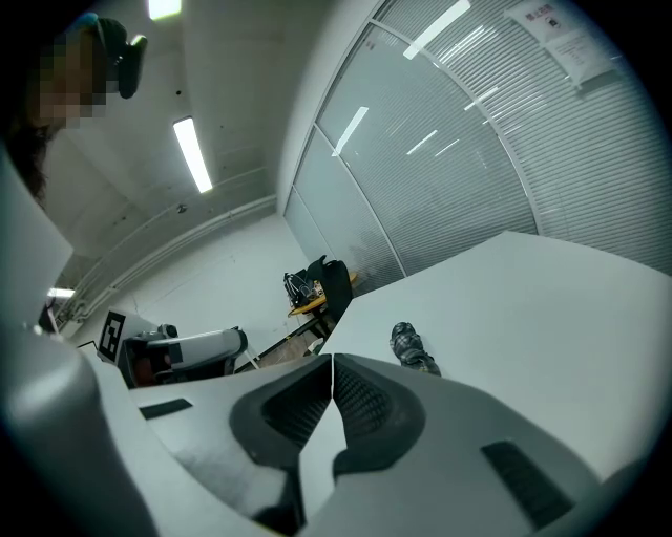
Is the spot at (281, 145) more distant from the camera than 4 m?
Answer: no
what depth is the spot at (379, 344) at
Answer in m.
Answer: approximately 0.46 m
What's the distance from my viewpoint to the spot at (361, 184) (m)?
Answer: approximately 1.25 m
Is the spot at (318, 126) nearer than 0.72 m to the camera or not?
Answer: no
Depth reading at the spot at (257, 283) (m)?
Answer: approximately 2.71 m
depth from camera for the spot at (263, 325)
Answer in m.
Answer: approximately 2.65 m
